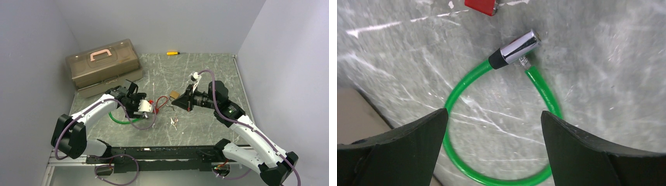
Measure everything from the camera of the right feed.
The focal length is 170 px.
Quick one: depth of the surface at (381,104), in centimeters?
28.8 centimeters
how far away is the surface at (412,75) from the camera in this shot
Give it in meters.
0.244 meters
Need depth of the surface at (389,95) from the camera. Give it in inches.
10.8 inches
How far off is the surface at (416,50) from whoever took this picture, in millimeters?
225 millimeters
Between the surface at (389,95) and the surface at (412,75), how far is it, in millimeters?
68 millimeters
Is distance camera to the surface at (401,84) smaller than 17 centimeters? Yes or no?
no
